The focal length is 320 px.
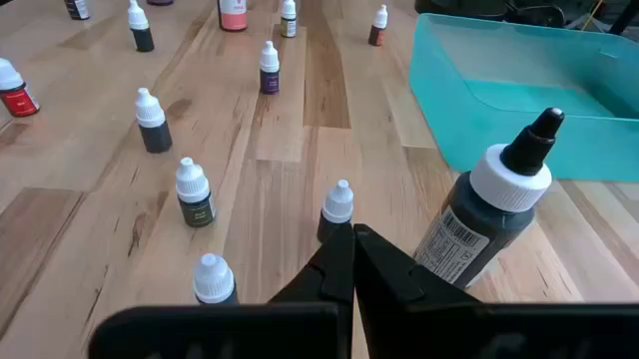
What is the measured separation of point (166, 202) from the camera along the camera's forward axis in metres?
0.211

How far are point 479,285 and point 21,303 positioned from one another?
249mm

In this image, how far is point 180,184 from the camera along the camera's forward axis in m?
0.177

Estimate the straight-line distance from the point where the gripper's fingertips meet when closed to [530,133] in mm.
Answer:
75

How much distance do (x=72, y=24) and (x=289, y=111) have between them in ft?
0.962

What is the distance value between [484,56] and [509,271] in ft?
0.862

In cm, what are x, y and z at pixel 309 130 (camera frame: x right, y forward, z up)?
(-1.3, 28.4, 4.4)

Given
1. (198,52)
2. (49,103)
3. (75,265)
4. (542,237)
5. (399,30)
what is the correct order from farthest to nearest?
(399,30)
(198,52)
(49,103)
(542,237)
(75,265)

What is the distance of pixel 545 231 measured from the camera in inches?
9.25

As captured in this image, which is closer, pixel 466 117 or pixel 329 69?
pixel 466 117

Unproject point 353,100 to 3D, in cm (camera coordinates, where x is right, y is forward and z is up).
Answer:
(3.1, 32.9, 8.2)

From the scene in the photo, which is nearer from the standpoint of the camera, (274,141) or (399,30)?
(274,141)

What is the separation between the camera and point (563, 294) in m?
0.199

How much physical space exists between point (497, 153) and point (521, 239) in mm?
130

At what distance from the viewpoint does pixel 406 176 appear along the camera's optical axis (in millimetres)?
259

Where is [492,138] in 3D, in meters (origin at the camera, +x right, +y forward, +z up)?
(0.120, 0.228, 0.030)

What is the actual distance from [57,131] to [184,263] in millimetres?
162

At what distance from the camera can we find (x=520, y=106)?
14.23 inches

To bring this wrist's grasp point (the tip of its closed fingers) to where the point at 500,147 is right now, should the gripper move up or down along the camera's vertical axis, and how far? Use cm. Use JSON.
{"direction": "up", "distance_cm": 3.3}

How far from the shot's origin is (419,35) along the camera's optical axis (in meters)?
0.326

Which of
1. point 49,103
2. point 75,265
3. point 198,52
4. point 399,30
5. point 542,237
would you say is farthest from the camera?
point 399,30

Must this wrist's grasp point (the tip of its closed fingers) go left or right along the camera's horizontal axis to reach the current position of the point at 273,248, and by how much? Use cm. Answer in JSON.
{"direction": "left", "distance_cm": 4.2}

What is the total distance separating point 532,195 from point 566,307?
0.336 ft

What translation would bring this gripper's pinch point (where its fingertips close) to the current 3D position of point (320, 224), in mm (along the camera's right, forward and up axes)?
(-12, 85, -8)

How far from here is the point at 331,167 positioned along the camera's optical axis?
255mm

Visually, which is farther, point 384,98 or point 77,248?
point 384,98

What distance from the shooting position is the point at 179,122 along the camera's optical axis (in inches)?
10.65
